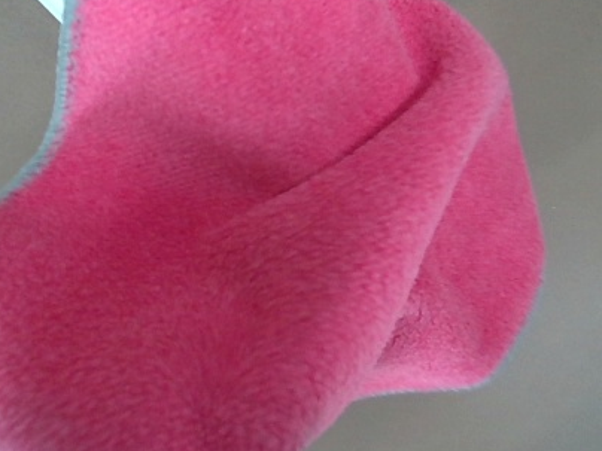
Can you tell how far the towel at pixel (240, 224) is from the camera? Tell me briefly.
Its depth is about 14.0 cm.
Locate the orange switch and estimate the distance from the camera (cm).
I don't see the orange switch anywhere in the frame.
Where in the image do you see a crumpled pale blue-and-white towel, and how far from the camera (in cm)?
This image doesn't seem to have a crumpled pale blue-and-white towel in it.
